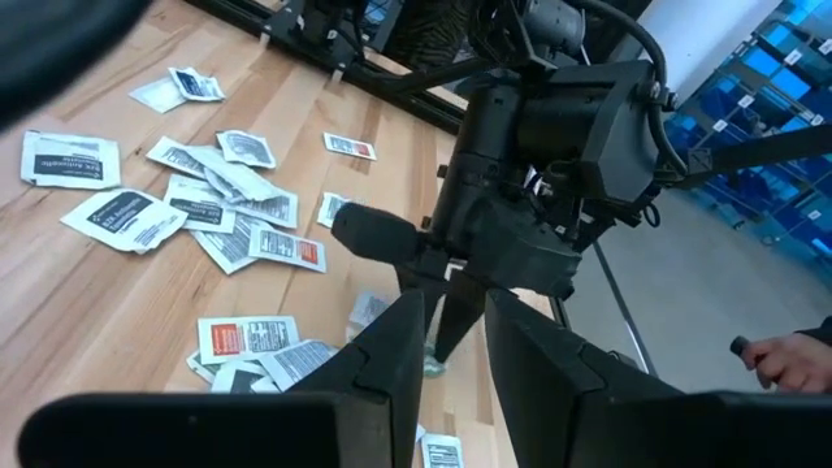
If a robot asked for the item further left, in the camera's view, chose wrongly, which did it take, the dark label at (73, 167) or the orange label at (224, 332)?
The orange label

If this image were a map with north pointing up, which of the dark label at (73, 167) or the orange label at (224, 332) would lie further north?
The dark label

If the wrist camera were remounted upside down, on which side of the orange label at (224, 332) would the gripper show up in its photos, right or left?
Left

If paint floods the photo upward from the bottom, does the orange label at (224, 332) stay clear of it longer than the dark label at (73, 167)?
No

